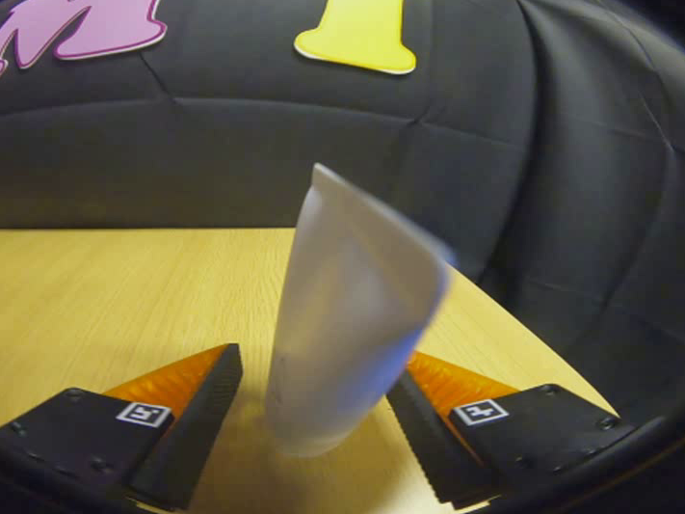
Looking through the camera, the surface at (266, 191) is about 0.414 m away.
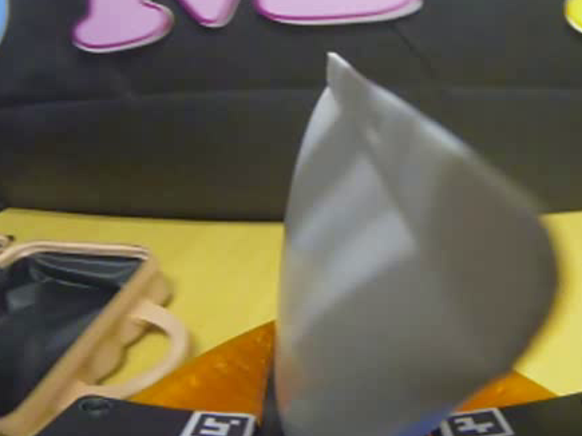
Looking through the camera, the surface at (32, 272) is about 0.451 m away.
